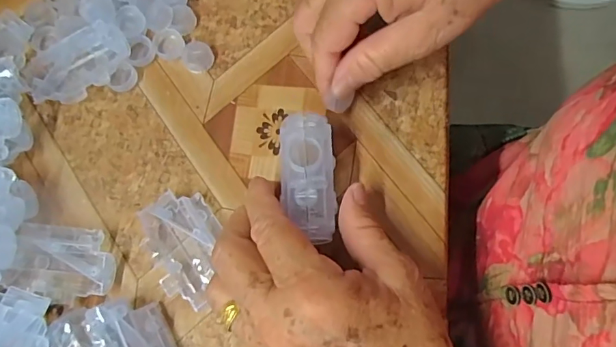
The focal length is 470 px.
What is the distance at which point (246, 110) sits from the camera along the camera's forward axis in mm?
307

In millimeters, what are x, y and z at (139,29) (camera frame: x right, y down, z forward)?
(-114, -97, 320)

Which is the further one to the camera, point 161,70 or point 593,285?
point 161,70

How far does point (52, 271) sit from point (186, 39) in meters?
0.171

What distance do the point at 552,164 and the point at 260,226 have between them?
0.547 ft

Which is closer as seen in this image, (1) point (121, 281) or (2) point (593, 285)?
(2) point (593, 285)

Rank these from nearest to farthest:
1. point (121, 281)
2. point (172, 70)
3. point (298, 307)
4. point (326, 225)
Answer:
point (298, 307)
point (326, 225)
point (121, 281)
point (172, 70)

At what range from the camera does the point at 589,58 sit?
3.180ft

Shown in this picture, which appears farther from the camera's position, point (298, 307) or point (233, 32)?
point (233, 32)

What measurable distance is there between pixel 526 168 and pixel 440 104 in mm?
69

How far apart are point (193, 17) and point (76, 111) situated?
101 mm

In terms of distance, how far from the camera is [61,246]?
275mm

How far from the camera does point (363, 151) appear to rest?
29.2 cm

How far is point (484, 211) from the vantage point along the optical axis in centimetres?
33.1

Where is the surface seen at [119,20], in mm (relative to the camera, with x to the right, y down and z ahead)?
(-126, -102, 318)

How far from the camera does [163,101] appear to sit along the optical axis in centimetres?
31.2

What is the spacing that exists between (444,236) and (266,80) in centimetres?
14.8

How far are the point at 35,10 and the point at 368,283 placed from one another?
0.296 metres

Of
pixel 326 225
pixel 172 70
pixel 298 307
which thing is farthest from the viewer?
pixel 172 70

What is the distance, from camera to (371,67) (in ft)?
0.849

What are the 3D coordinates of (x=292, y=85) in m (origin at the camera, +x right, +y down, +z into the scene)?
(-0.010, -0.057, 0.309)

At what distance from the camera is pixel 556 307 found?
0.241 m

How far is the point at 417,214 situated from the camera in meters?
0.279
